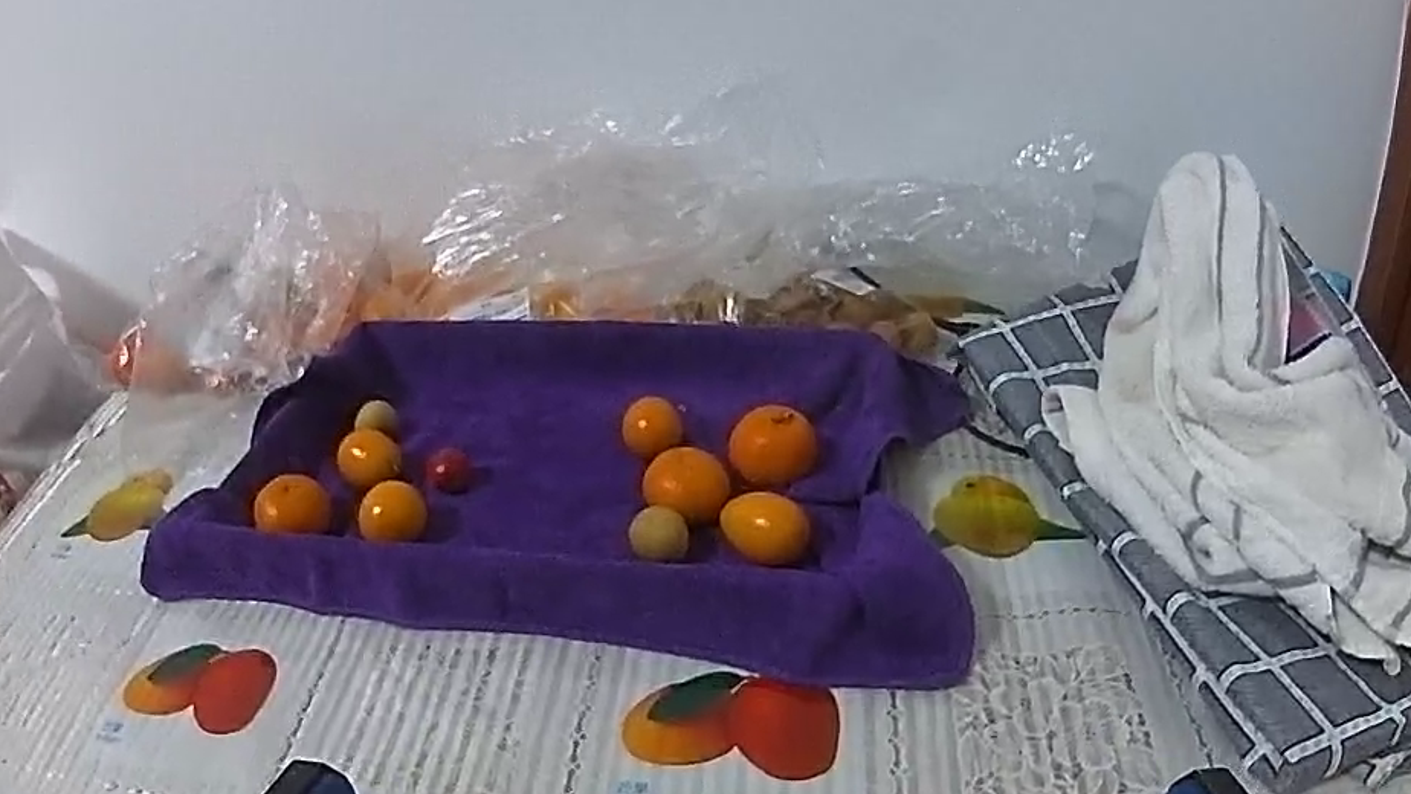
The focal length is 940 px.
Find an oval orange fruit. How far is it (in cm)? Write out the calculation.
Location: (761, 527)
Opposite edges: (720, 512), (809, 542)
Size in pixels = √((809 − 720)² + (542 − 512)²) = 94 px
Real size ≈ 4.2 cm
Depth = focal length × real size / size in pixels = 940 × 4.2 / 94 = 42.0 cm
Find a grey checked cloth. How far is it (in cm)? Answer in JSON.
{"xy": [1304, 713], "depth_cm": 30.7}
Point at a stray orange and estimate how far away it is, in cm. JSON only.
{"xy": [770, 445], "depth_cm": 44.9}
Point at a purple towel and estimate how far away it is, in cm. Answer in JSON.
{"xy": [524, 555], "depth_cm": 38.2}
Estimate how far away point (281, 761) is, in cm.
33.8
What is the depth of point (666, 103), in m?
0.542
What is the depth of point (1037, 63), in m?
0.552
